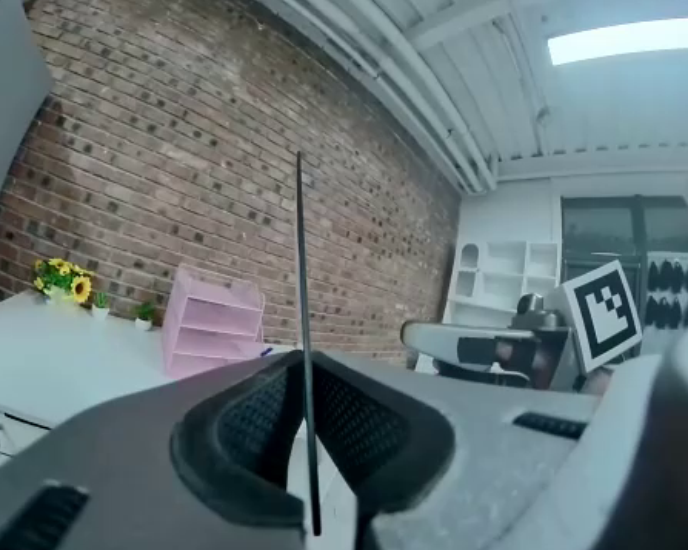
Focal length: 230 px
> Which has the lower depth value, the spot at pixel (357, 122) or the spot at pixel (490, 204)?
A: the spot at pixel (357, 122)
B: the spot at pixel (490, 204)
A
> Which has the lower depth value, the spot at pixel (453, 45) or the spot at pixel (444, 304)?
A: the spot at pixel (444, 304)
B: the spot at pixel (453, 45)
B
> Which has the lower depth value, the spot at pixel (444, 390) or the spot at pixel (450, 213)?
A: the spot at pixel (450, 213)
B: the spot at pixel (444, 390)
B
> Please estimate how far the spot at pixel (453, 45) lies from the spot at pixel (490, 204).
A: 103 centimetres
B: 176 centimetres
B
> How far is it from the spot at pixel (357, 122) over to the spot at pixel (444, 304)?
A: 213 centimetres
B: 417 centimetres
A
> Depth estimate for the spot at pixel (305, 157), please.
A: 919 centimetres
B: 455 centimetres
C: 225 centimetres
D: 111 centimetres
D
